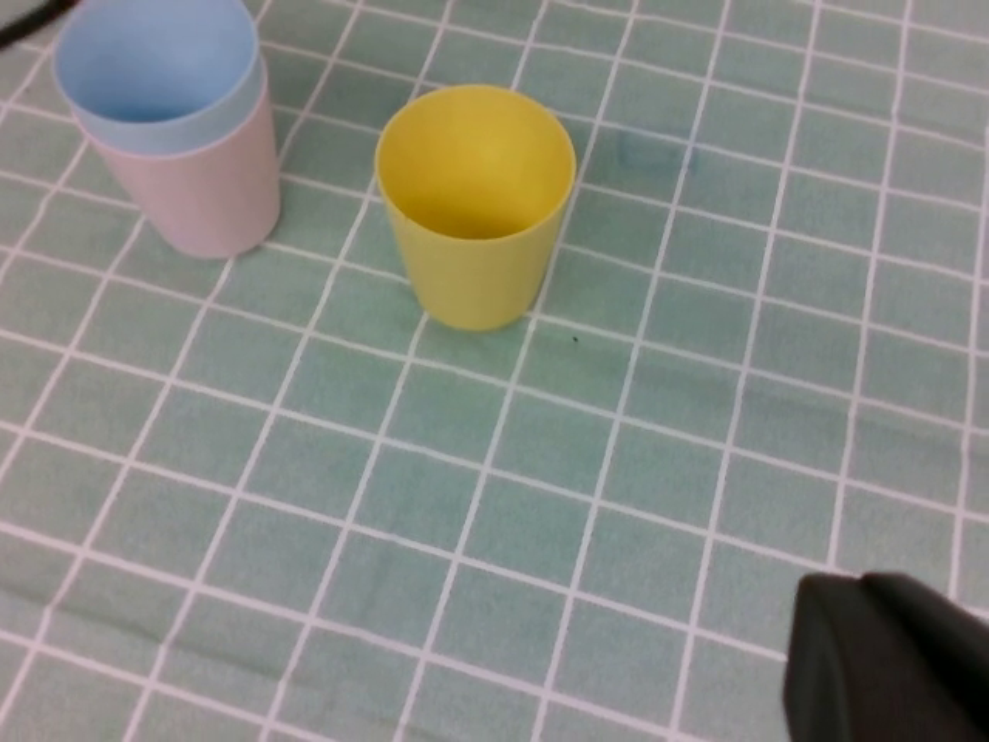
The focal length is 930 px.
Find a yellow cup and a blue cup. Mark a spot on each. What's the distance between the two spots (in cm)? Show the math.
Yellow cup: at (473, 201), depth ≈ 43.0 cm
Blue cup: at (155, 71), depth ≈ 40.2 cm
Gap in the image plane ≈ 14.5 cm
Depth gap = 43.0 − 40.2 = 2.8 cm
Distance = √(gap in the image plane² + depth gap²) = √(14.5² + 2.8²) = 14.8 cm
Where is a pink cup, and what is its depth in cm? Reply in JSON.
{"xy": [192, 192], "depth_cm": 38.9}
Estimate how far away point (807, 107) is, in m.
0.50
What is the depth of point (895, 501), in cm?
40.1
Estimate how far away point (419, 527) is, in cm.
38.7
